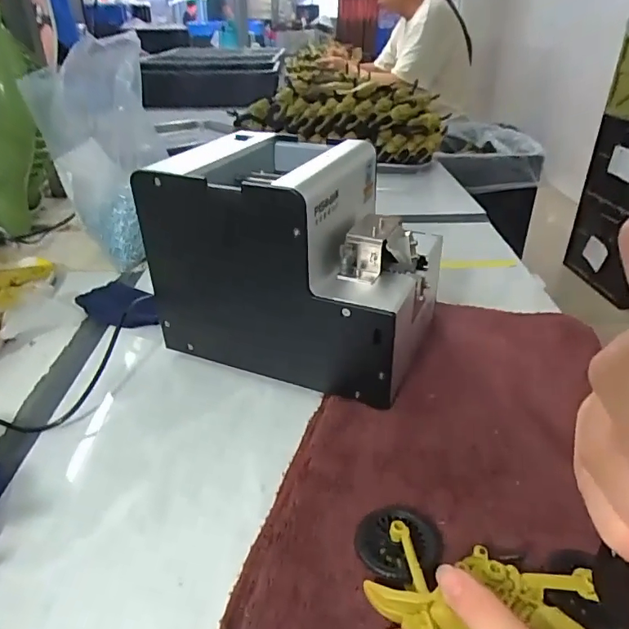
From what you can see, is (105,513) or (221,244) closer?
(105,513)

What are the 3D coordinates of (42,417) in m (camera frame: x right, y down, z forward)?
(-0.183, 0.070, 0.333)

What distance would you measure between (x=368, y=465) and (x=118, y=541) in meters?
0.140

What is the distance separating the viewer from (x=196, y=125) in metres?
1.111

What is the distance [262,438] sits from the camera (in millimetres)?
320

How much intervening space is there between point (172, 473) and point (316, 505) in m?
0.096

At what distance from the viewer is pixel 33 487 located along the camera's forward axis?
0.936ft

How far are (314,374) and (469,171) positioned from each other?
1.118m

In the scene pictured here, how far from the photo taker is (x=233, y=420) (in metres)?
0.336

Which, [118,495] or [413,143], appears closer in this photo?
[118,495]

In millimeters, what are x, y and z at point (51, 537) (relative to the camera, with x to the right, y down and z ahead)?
(-139, 118, 261)

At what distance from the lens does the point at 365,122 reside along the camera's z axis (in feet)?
2.572

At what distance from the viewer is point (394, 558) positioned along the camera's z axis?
0.767 feet

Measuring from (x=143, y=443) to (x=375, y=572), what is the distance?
170 millimetres

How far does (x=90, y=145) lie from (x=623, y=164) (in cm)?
184.8

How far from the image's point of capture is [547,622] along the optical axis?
0.200 meters

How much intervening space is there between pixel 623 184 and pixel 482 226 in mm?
1591

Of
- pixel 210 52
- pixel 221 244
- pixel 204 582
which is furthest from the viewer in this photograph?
pixel 210 52

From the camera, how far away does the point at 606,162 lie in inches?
69.04

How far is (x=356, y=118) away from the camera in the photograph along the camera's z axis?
30.58 inches

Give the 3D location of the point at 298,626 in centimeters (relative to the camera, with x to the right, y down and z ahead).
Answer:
(-0.7, 13.2, 21.0)

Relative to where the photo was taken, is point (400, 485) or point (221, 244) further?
point (221, 244)

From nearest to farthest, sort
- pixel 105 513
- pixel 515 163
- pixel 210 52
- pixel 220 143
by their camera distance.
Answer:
pixel 105 513
pixel 220 143
pixel 515 163
pixel 210 52
